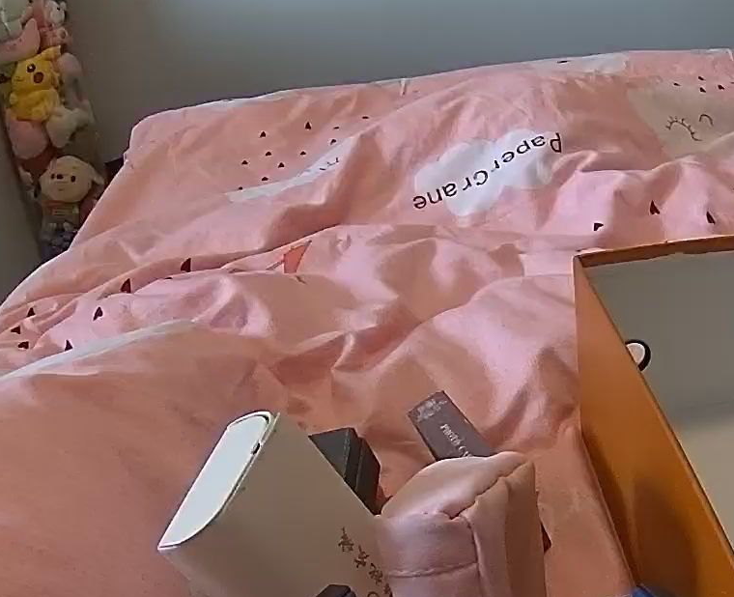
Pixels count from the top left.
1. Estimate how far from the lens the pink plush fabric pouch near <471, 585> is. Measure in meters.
0.193 meters
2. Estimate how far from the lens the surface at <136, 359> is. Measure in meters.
0.390 meters
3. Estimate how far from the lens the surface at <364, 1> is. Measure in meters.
1.801 meters
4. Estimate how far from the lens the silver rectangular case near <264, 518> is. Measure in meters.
0.220 meters
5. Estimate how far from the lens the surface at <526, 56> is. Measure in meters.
1.866 meters
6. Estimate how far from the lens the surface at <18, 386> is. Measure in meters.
0.329 meters
